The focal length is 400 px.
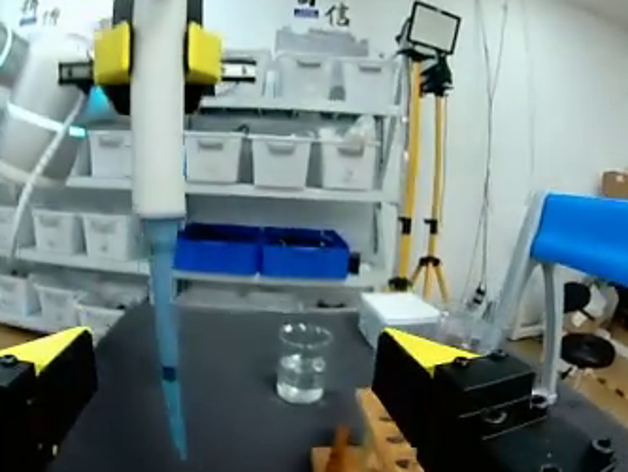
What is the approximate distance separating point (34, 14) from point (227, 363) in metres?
2.869

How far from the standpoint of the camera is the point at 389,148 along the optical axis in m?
2.227

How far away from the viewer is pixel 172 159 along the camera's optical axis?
16.0 cm

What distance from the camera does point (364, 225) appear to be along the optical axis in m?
2.489

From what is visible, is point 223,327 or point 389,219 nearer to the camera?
point 223,327

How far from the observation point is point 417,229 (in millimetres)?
2513

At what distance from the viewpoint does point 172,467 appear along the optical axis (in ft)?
1.029

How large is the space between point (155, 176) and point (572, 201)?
380 mm

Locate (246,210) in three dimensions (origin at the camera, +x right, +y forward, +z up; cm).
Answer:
(-41.4, 240.7, 15.6)

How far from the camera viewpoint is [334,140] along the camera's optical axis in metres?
1.786

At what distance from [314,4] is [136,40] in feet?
8.261

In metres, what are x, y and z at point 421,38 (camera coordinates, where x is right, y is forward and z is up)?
(0.526, 1.619, 0.872)

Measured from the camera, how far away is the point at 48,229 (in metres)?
1.763

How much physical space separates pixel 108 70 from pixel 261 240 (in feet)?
6.238

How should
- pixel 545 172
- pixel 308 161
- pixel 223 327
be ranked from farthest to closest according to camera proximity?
pixel 545 172 > pixel 308 161 > pixel 223 327

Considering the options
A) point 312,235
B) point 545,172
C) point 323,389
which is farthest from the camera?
point 545,172

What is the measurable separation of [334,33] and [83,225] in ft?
6.212

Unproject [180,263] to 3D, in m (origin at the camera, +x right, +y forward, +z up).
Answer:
(-0.629, 1.813, -0.136)

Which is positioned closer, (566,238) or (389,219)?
(566,238)

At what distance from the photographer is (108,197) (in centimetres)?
217.1

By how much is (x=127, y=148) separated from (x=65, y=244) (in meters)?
0.625

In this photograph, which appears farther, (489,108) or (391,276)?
(489,108)

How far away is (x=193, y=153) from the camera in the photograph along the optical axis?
1.742 m
